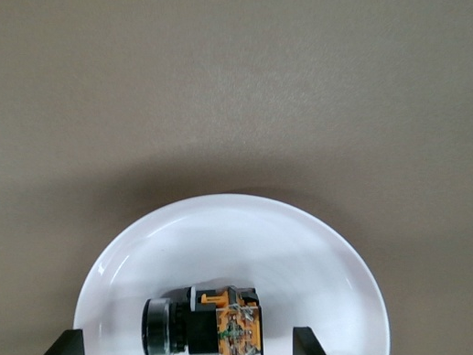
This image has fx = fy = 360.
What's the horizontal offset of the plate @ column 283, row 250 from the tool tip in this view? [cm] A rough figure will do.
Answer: 5 right
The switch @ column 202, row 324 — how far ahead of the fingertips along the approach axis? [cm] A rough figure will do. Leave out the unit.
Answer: 3
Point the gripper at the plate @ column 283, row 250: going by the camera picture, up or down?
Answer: up
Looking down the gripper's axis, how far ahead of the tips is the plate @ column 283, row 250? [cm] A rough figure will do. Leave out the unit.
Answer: 5
